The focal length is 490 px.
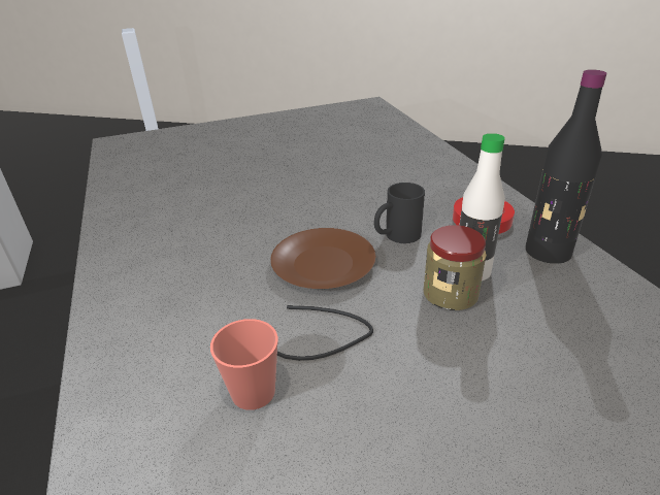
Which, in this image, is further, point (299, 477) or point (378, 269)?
point (378, 269)

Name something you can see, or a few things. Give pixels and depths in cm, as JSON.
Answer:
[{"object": "cup", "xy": [245, 350], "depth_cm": 62.3}, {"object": "mug", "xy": [402, 212], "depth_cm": 85.3}, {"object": "bottle", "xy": [486, 197], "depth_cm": 71.1}]

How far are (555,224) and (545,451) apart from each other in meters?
0.38

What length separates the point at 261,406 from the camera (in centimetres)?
60.2

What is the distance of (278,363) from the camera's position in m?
0.66

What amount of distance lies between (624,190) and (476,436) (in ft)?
7.78

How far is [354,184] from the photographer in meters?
1.09

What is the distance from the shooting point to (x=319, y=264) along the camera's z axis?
83.7 centimetres

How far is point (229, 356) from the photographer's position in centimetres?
61.0

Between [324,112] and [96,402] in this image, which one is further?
[324,112]

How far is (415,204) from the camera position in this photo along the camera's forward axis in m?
0.84

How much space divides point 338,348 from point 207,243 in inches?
14.31

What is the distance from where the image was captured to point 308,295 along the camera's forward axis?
77.7cm

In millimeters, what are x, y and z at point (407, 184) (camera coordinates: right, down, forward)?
(140, -114, 888)

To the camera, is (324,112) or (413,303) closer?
(413,303)

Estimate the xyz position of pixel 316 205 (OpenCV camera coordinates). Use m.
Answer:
(-0.029, -0.086, 1.013)

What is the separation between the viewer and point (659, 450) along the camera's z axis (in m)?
0.54

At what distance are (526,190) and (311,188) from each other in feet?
5.82
